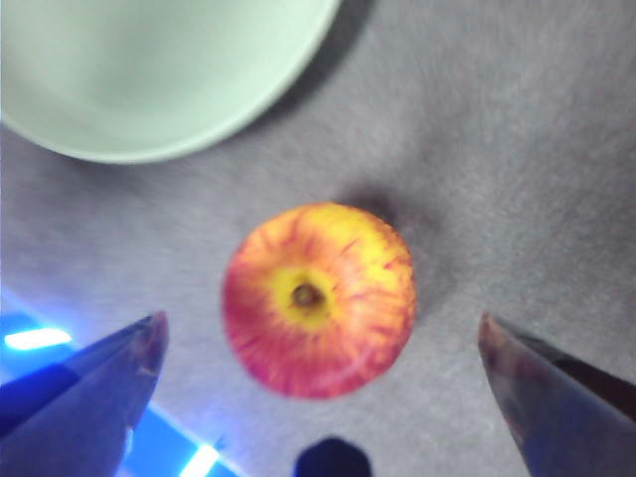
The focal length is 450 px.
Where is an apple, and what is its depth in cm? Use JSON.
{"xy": [319, 287], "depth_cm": 14.4}
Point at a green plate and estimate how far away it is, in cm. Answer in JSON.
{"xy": [113, 79], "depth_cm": 22.2}
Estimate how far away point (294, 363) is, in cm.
14.2
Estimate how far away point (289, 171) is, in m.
0.210
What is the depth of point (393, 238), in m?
0.153
